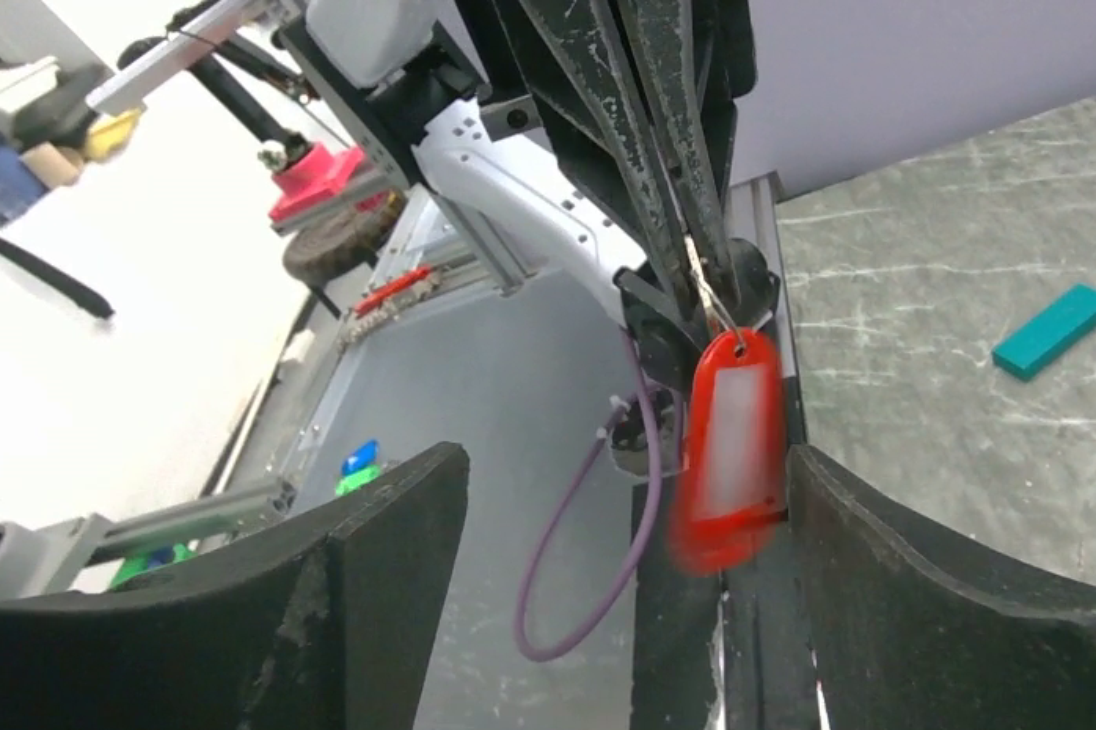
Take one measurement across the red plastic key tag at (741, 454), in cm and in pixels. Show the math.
True size ≈ 1.9 cm
Opposite edges: (688, 446), (782, 461)
Size in the image = √((782 − 688)² + (461 − 446)²) = 95 px
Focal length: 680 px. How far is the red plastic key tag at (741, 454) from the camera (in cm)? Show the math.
Depth = focal length × true size ÷ size in the image = 680 × 1.9 ÷ 95 = 13.6 cm
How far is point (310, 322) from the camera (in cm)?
295.2
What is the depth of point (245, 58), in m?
1.005
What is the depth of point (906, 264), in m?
0.532
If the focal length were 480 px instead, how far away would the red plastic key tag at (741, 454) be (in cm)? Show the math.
Depth = focal length × true size ÷ size in the image = 480 × 1.9 ÷ 95 = 9.6 cm
